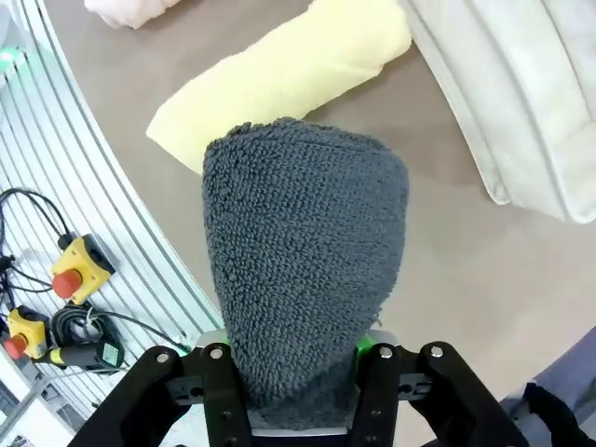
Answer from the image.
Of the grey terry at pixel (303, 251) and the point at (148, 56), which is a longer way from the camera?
the point at (148, 56)
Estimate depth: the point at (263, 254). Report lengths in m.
0.097 m
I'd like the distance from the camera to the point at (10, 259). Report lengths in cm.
46.7 cm
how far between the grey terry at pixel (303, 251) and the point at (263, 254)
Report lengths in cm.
1.2 cm
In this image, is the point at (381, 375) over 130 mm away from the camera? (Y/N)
N
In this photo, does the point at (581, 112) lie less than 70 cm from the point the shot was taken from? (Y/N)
Y
